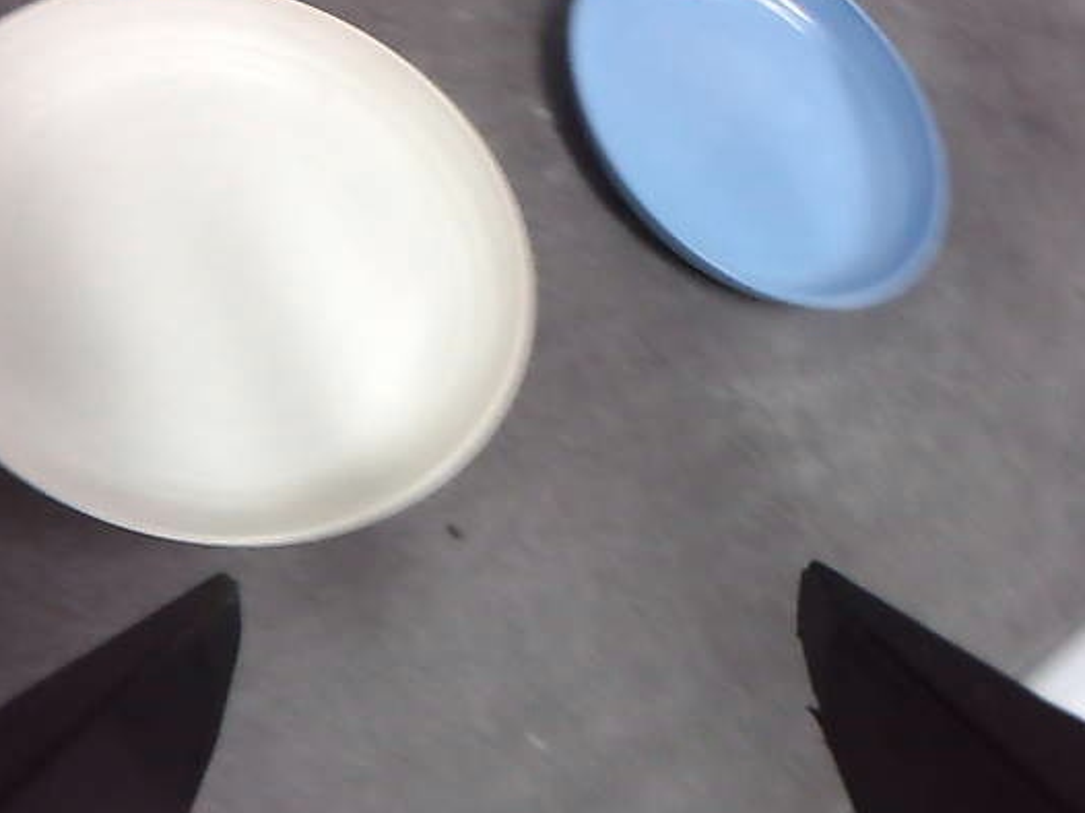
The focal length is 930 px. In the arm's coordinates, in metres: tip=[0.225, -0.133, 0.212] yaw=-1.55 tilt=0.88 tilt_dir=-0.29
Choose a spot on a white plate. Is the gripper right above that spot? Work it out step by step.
White plate: pixel (203, 256)
Where the gripper would land: (308, 736)
Gap right in the image ≈ -0.054 m
Gap up in the image ≈ 0.152 m
Image right, in the arm's axes = (cos(yaw), sin(yaw)) = (cos(-1.55), sin(-1.55)) = (0.021, -1.000)
Image up, in the arm's axes = (-sin(yaw), cos(yaw)) = (1.000, 0.021)
Move = gap right * image right + gap up * image up = -0.054 * (0.021, -1.000) + 0.152 * (1.000, 0.021) = (0.151, 0.057) m
New position = tip + move = (0.225, -0.133) + (0.151, 0.057) = (0.376, -0.076) m
Length of the move = sqrt(0.151^2 + 0.057^2) = 0.161 m
Lined up (within 0.02 m)? 0.161 >= 0.02, so no
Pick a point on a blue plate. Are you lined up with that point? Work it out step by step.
Blue plate: pixel (762, 122)
Where the gripper would land: (308, 736)
Gap right in the image ≈ 0.187 m
Gap up in the image ≈ 0.284 m
Image right, in the arm's axes = (cos(yaw), sin(yaw)) = (cos(-1.55), sin(-1.55)) = (0.021, -1.000)
Image up, in the arm's axes = (-sin(yaw), cos(yaw)) = (1.000, 0.021)
Move = gap right * image right + gap up * image up = 0.187 * (0.021, -1.000) + 0.284 * (1.000, 0.021) = (0.288, -0.181) m
New position = tip + move = (0.225, -0.133) + (0.288, -0.181) = (0.513, -0.314) m
Length of the move = sqrt(0.288^2 + (-0.181)^2) = 0.340 m
Lined up (within 0.02 m)? 0.340 >= 0.02, so no
